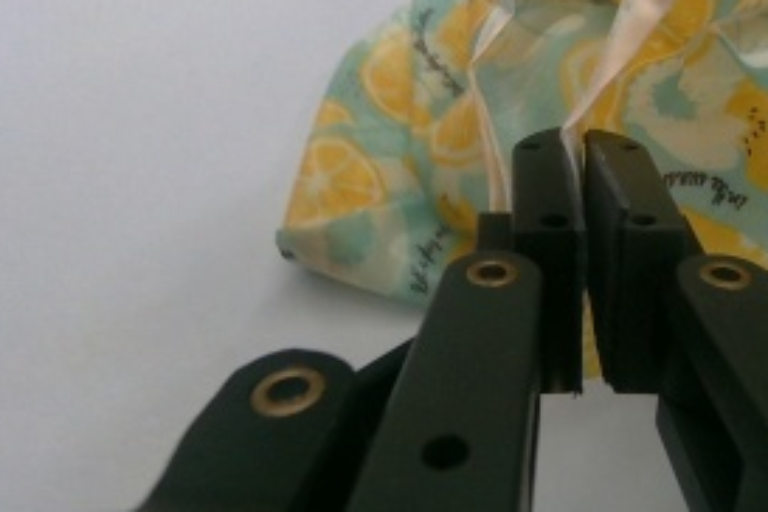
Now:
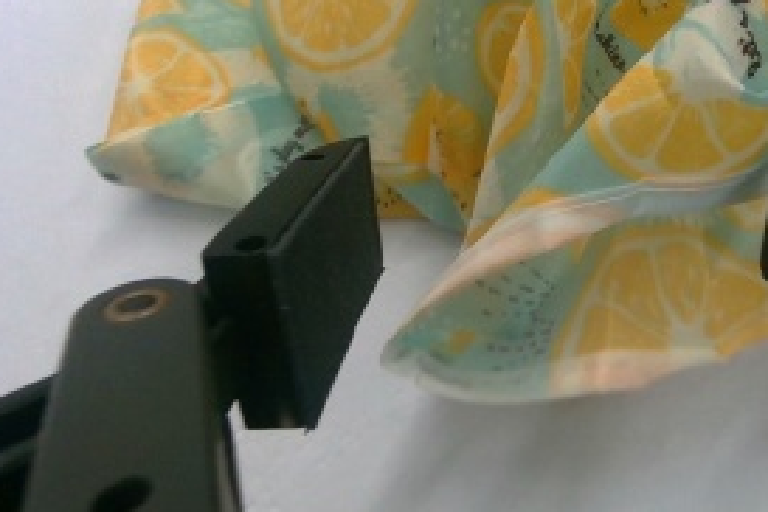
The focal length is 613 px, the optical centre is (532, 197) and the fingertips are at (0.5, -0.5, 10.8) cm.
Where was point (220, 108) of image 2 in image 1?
[381, 208]
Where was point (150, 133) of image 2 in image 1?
[330, 223]
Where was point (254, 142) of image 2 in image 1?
[403, 236]
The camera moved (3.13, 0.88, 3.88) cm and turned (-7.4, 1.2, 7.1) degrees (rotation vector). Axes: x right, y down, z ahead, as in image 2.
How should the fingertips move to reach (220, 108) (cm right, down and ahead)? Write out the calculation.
Same point in image 1: (381, 208)
Lens distortion: small
Corrected for the turn = (381, 208) rotated by (7.4, -1.2, -7.1) degrees = (364, 148)
Parallax in x = 364 - 220 = 144 px
Pixels from centre = 364 - 532 = -168 px
Depth = (focal length * move right - pixels from centre * move ahead) / parallax = (613 * 3.13 - (-168) * 3.88) / 144 = (1918.69 - (-651.84)) / 144 = 2570.53 / 144 = 17.9 cm
Right of the camera = (x - centre x) * depth / focal length = (220 - 532) * 17.9 / 613 = -9.1 cm
Down from the camera = (y - centre y) * depth / focal length = (108 - 197) * 17.9 / 613 = -2.6 cm
Offset = (right, down, depth) - fingertips = (-9.1, -2.6, 17.9) - (0.5, -0.5, 10.8) = (-9.6, -2.1, 7.1) cm
Would the fingertips close on that exact spot? no
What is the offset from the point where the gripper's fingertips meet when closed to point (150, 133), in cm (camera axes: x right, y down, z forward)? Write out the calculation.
Same point in image 1: (330, 223)
Lens distortion: small
Corrected for the turn = (330, 223) rotated by (7.4, -1.2, -7.1) degrees = (316, 170)
Parallax in x = 316 - 150 = 166 px
Pixels from centre = 316 - 532 = -216 px
Depth = (focal length * move right - pixels from centre * move ahead) / parallax = (613 * 3.13 - (-216) * 3.88) / 166 = (1918.69 - (-838.08)) / 166 = 2756.77 / 166 = 16.6 cm
Right of the camera = (x - centre x) * depth / focal length = (150 - 532) * 16.6 / 613 = -10.3 cm
Down from the camera = (y - centre y) * depth / focal length = (133 - 197) * 16.6 / 613 = -1.7 cm
Offset = (right, down, depth) - fingertips = (-10.3, -1.7, 16.6) - (0.5, -0.5, 10.8) = (-10.8, -1.2, 5.8) cm
Would the fingertips close on that exact spot? no
